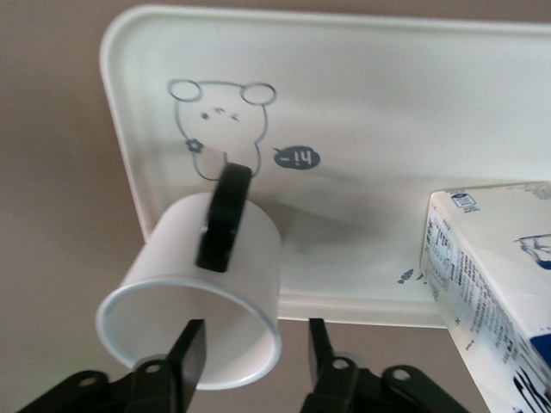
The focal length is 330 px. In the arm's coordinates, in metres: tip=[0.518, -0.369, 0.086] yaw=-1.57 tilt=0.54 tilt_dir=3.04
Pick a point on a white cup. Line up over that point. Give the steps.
White cup: pixel (172, 249)
Where the gripper would land: (269, 229)
Error right in the image ≈ -0.044 m
Error up in the image ≈ 0.032 m, after correcting for the viewing angle (in raw pixels, the point is below the landing spot)
Image right, in the arm's axes = (cos(yaw), sin(yaw)) = (cos(-1.57), sin(-1.57)) = (0.001, -1.000)
Image up, in the arm's axes = (-sin(yaw), cos(yaw)) = (1.000, 0.001)
Move = error right · image right + error up · image up = -0.044 · (0.001, -1.000) + 0.032 · (1.000, 0.001) = (0.032, 0.044) m
Goal = tip + move = (0.518, -0.369) + (0.032, 0.044) = (0.550, -0.325) m
Distance to move = √(0.032² + 0.044²) = 0.054 m
Lined up before moving (within 0.02 m)? 0.054 ≥ 0.02, so no
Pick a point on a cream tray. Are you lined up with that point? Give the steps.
Cream tray: pixel (386, 103)
Where the gripper would land: (269, 229)
Error right in the image ≈ 0.068 m
Error up in the image ≈ 0.085 m
Image right, in the arm's axes = (cos(yaw), sin(yaw)) = (cos(-1.57), sin(-1.57)) = (0.001, -1.000)
Image up, in the arm's axes = (-sin(yaw), cos(yaw)) = (1.000, 0.001)
Move = error right · image right + error up · image up = 0.068 · (0.001, -1.000) + 0.085 · (1.000, 0.001) = (0.085, -0.068) m
Goal = tip + move = (0.518, -0.369) + (0.085, -0.068) = (0.603, -0.437) m
Distance to move = √(0.085² + (-0.068)²) = 0.109 m
Lined up (within 0.02 m)? 0.109 ≥ 0.02, so no
